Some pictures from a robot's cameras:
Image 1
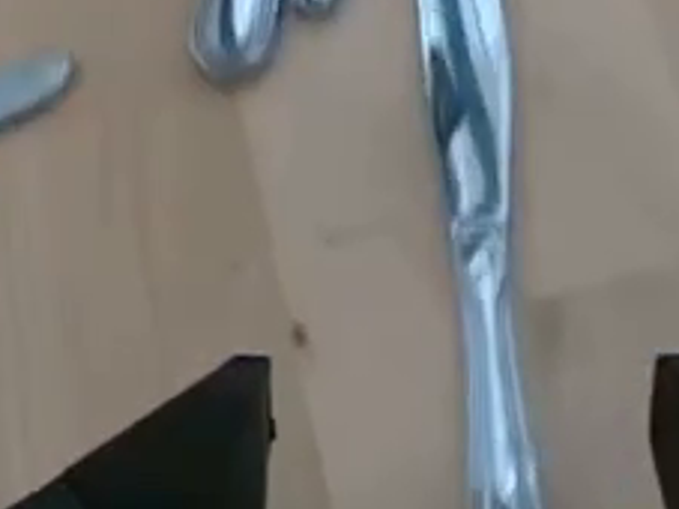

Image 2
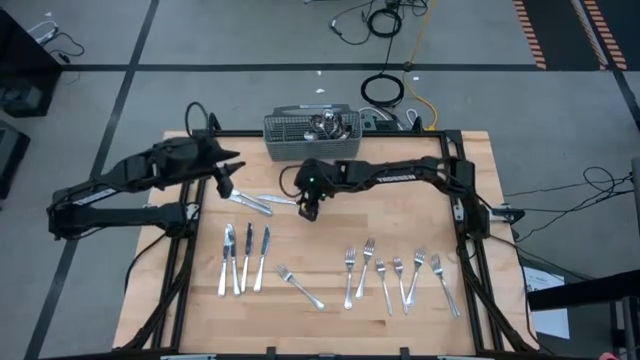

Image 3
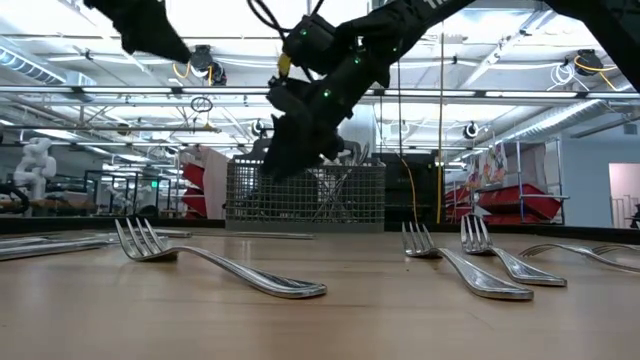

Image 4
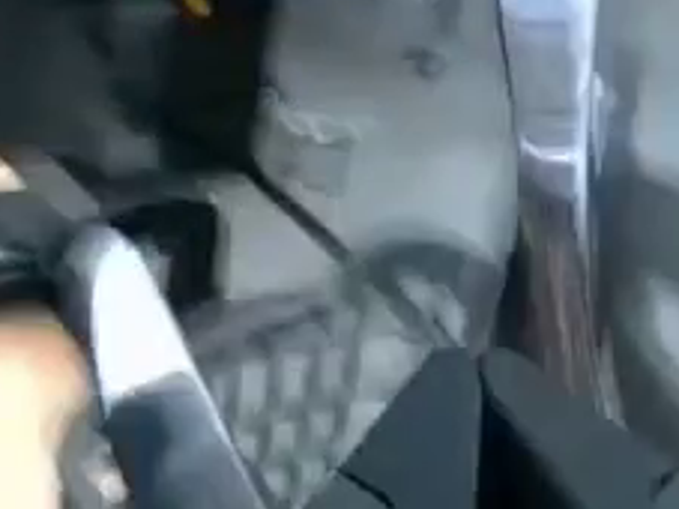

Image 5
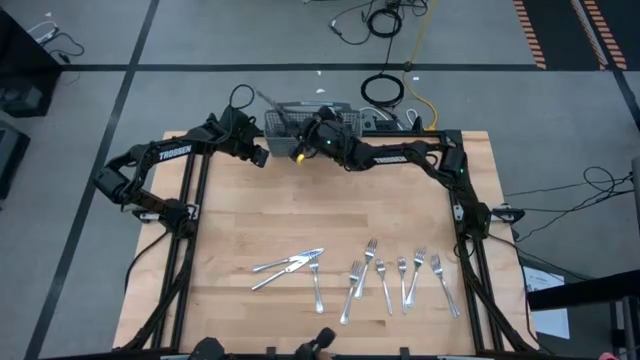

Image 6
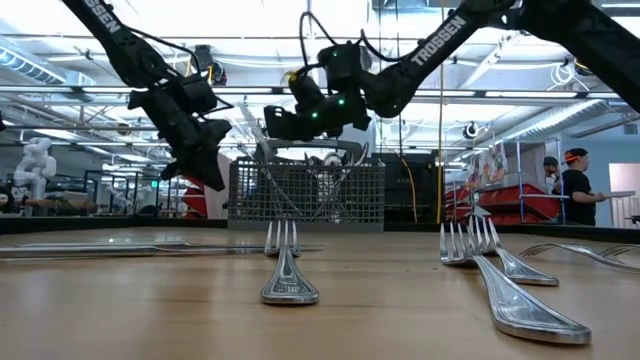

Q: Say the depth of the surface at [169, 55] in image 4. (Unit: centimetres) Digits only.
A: 227.9
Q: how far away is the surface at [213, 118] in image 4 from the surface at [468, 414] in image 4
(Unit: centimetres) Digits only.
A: 240.0
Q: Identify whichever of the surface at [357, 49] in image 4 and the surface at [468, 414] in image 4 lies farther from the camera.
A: surface at [357, 49] in image 4
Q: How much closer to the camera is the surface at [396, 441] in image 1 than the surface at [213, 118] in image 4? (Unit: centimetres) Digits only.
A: 224.5
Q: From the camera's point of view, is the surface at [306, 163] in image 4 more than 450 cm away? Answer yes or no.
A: no
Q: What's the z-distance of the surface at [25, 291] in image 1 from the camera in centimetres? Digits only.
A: 21.3
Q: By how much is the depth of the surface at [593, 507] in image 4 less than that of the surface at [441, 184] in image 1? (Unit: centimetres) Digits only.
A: 14.0
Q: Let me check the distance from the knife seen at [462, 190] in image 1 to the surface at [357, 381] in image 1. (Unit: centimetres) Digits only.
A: 4.6
